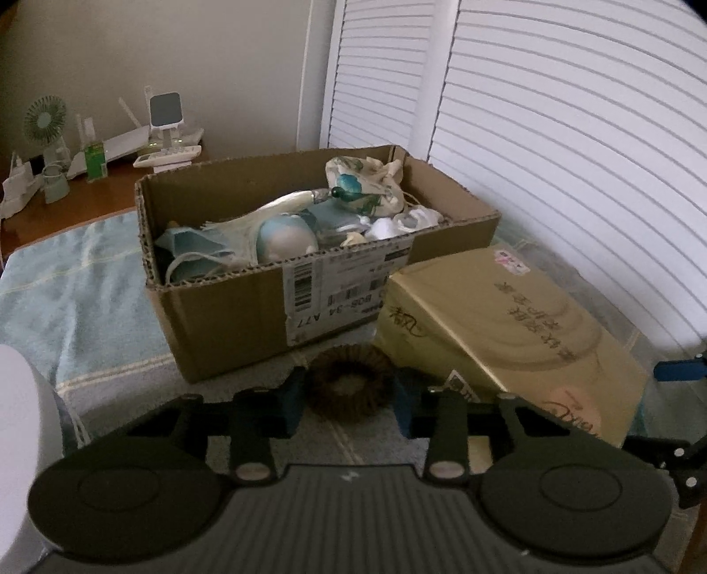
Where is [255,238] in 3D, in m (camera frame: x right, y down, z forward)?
(-0.055, -0.034, 0.183)

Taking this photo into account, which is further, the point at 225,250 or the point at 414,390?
the point at 225,250

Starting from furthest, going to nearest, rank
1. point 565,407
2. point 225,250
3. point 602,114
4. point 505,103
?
1. point 505,103
2. point 602,114
3. point 225,250
4. point 565,407

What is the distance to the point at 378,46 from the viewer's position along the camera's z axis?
52.7 centimetres

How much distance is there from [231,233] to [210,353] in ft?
0.234

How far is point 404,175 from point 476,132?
19.2cm

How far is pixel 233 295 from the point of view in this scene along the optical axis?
0.429 feet

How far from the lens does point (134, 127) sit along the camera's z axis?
58.4cm

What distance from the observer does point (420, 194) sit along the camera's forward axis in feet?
0.898

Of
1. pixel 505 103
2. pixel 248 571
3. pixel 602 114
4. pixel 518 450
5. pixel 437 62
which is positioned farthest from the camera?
pixel 437 62

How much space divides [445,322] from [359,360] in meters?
0.054

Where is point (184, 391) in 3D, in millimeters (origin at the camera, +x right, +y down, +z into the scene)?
(-87, 49, 151)

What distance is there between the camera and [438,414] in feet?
0.277

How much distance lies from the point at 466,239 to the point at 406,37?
1.649 ft

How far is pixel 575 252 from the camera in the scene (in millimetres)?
307

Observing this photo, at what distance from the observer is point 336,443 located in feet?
0.472

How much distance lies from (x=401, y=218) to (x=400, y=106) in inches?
16.95

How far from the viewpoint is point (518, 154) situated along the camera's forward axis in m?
0.339

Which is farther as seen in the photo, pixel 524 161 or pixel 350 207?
pixel 524 161

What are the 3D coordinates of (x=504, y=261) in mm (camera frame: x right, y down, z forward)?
(87, -20, 172)

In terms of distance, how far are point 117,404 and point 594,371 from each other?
23.6cm

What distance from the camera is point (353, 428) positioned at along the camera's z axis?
0.151m

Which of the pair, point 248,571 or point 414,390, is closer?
point 248,571
